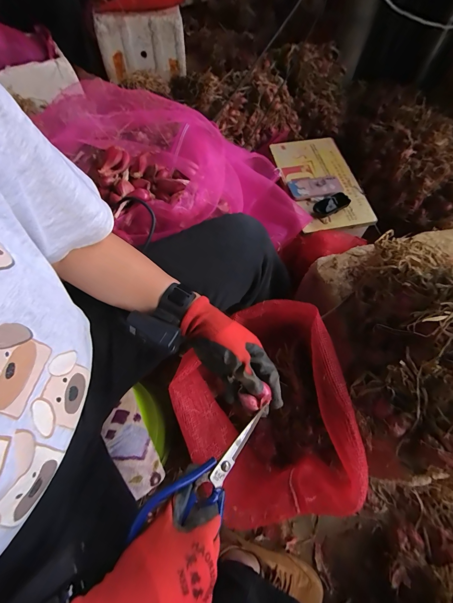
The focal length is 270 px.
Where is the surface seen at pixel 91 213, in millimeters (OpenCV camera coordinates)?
(-150, -98, 305)

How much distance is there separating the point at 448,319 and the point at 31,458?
0.498 m

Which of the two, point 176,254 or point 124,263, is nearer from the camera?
point 124,263

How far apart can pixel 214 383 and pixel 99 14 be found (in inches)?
65.45

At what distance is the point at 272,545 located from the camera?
0.624 meters

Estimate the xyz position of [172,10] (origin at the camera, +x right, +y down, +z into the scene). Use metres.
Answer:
(-0.248, -1.335, 1.257)

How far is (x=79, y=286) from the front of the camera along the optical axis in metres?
0.361

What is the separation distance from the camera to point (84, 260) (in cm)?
34.4

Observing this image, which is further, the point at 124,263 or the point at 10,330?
the point at 124,263

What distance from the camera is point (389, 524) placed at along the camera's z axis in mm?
655

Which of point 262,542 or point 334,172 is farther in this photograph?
point 334,172

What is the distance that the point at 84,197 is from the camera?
29.2 cm

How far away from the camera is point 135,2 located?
1.187 m

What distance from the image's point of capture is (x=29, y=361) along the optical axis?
238mm

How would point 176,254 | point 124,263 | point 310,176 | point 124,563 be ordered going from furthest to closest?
point 310,176 > point 176,254 > point 124,263 > point 124,563

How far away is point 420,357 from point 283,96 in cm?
102.7

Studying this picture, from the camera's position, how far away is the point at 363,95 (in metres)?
1.198

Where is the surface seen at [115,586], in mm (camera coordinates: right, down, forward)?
(-92, 237, 228)

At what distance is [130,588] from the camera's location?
0.736 ft

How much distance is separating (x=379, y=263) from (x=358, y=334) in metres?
0.139

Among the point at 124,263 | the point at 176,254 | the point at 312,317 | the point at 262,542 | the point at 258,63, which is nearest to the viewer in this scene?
the point at 124,263

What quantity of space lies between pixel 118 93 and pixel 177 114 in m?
0.754

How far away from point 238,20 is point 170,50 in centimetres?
60.4
